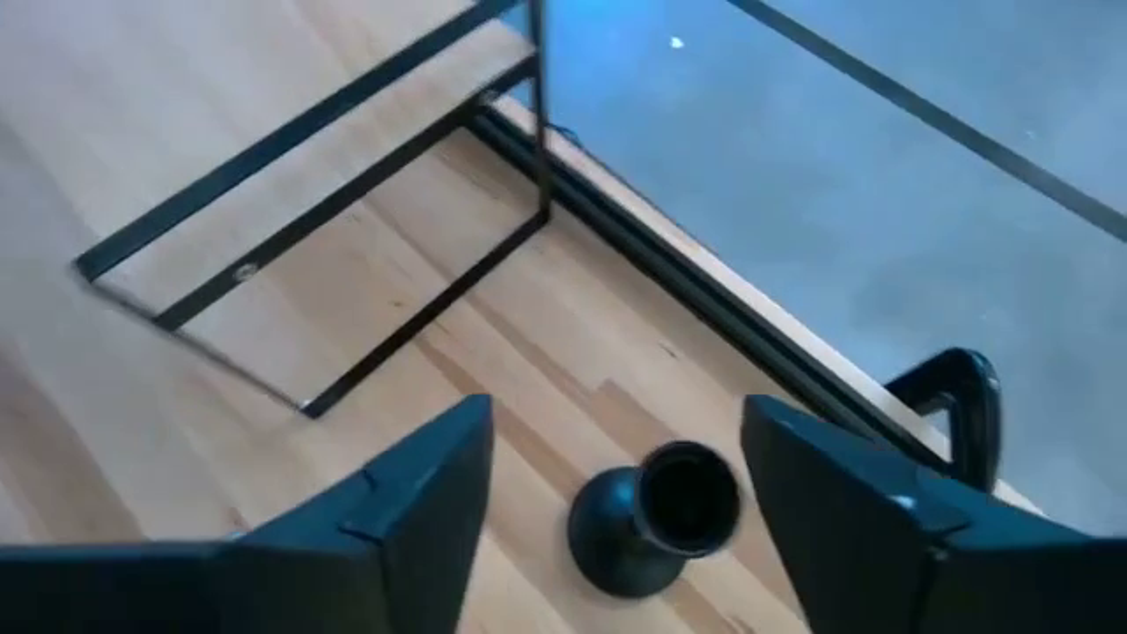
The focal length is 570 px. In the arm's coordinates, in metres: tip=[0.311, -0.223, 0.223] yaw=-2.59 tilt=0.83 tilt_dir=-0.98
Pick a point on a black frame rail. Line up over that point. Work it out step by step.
Black frame rail: pixel (189, 201)
Going straight down, the gripper lands at: (613, 536)
Gap right in the image ≈ -0.145 m
Gap up in the image ≈ 0.090 m
Image right, in the arm's axes = (cos(yaw), sin(yaw)) = (cos(-2.59), sin(-2.59)) = (-0.852, -0.524)
Image up, in the arm's axes = (-sin(yaw), cos(yaw)) = (0.524, -0.852)
Move = gap right × image right + gap up × image up = -0.145 × (-0.852, -0.524) + 0.090 × (0.524, -0.852) = (0.171, -0.001) m
Goal = tip + move = (0.311, -0.223) + (0.171, -0.001) = (0.482, -0.224) m
Length of the move = √(0.171² + (-0.001)²) = 0.171 m
Already lined up (within 0.02 m)? 0.171 ≥ 0.02, so no
